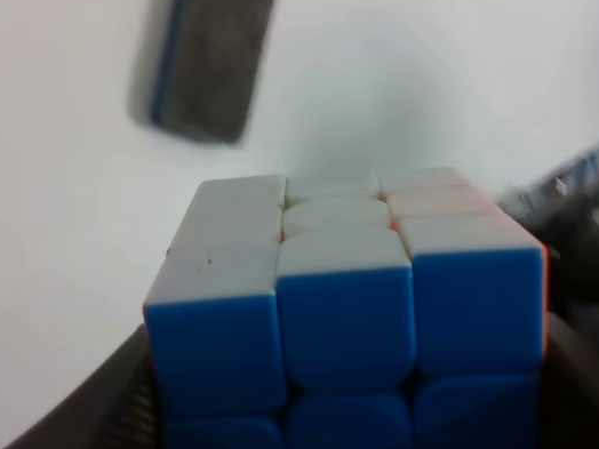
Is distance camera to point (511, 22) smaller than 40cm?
no
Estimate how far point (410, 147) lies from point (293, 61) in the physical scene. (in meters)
0.129m
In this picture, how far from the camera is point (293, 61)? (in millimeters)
462mm
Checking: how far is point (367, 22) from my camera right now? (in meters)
0.503m
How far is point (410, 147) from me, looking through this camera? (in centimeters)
53.9cm
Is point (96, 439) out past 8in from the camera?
no
